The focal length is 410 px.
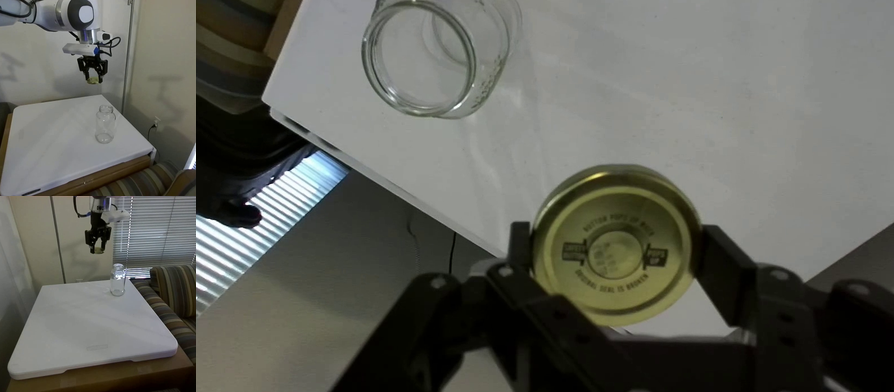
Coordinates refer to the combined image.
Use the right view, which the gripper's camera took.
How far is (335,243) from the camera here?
82.7 cm

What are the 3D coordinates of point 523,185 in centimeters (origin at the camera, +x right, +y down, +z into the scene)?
(-2.3, -1.1, 44.8)

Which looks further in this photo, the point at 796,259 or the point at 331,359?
the point at 331,359

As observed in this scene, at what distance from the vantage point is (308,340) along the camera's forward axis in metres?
0.685

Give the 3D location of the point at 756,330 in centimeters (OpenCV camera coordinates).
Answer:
(4.7, 3.0, 9.3)

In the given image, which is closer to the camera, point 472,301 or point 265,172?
point 472,301

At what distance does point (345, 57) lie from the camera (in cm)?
38.6

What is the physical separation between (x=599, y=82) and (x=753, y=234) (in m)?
0.243

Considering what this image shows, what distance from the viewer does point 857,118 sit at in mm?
394

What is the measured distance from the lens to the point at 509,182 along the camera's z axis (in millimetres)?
447

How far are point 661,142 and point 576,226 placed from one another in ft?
0.934

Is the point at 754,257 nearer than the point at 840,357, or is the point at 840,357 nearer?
the point at 840,357

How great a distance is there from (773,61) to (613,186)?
0.306 metres

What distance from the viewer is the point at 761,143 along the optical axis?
1.349ft

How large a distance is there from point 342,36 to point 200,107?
1.396 ft

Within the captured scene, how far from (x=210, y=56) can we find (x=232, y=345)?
1.405ft

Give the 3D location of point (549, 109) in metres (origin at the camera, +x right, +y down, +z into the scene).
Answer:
(0.004, -0.085, 0.406)

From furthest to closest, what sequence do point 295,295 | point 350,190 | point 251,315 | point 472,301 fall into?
point 350,190 > point 295,295 > point 251,315 > point 472,301

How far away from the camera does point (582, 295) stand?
170 mm

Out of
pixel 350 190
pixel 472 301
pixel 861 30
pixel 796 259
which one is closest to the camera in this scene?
pixel 472 301

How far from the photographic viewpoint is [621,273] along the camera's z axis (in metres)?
0.166

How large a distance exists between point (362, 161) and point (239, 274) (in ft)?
1.561

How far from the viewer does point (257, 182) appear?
73.7 cm
